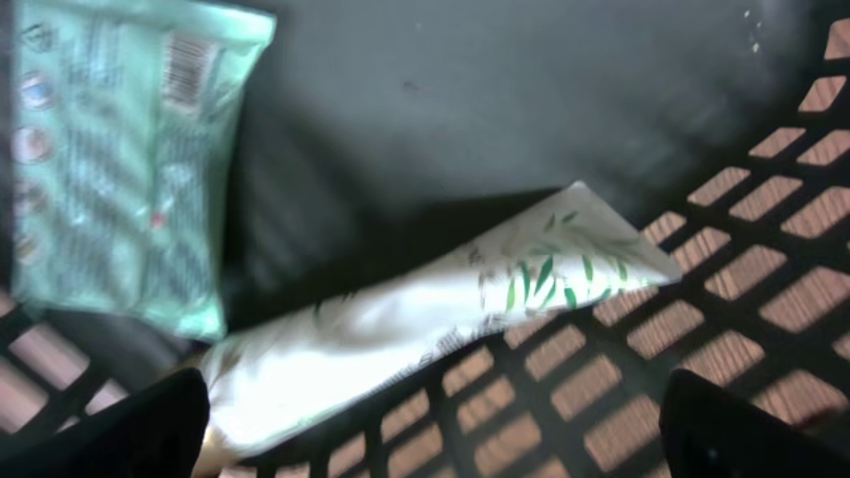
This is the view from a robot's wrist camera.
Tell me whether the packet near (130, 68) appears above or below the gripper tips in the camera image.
The packet near (130, 68) appears above the gripper tips in the camera image.
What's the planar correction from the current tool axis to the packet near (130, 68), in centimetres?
Move the gripper 10.6cm left and 6.0cm up.
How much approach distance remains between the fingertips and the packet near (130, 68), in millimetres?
Estimated 95mm.
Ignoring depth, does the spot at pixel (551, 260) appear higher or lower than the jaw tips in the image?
The spot at pixel (551, 260) is higher in the image.
